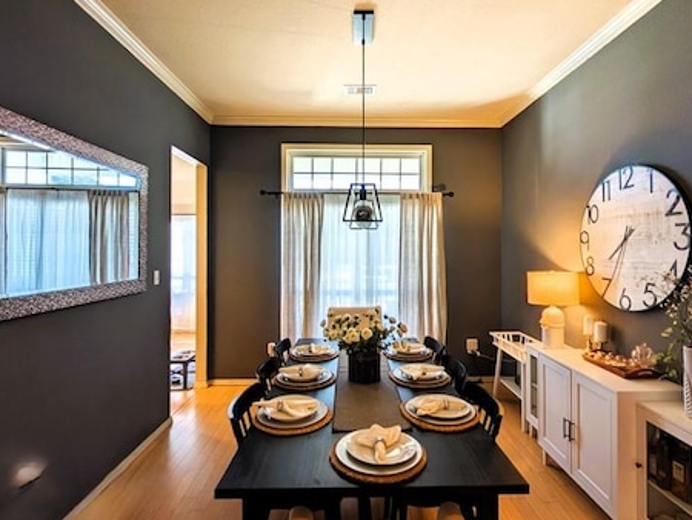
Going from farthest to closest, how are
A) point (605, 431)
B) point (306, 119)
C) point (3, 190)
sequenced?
1. point (306, 119)
2. point (605, 431)
3. point (3, 190)

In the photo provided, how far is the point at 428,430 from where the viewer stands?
5.58ft

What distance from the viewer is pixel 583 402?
7.50 feet

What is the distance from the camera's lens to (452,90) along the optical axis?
354 centimetres

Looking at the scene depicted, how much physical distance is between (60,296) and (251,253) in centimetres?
242

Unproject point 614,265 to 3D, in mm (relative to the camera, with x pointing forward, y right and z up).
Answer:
(2528, 1666, -29)

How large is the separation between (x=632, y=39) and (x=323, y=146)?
2810 millimetres

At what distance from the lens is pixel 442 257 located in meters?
4.33

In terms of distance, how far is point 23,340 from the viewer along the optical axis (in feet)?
6.18

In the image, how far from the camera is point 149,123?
3.03 metres

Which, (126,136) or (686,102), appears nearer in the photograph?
(686,102)

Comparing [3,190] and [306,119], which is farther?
[306,119]

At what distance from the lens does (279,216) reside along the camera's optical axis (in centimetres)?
442

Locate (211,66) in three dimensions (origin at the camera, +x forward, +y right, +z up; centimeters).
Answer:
(311, -102, 147)

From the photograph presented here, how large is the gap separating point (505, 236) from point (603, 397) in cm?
247

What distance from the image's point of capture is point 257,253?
443 cm

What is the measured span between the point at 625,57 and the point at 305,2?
6.38ft

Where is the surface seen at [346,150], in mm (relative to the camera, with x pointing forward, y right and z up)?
(4432, 16, 1195)

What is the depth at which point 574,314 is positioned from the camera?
307 centimetres

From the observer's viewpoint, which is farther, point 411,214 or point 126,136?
point 411,214

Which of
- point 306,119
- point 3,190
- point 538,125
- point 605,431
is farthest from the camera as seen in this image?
point 306,119

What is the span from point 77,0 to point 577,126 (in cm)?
325

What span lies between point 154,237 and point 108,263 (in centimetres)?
71
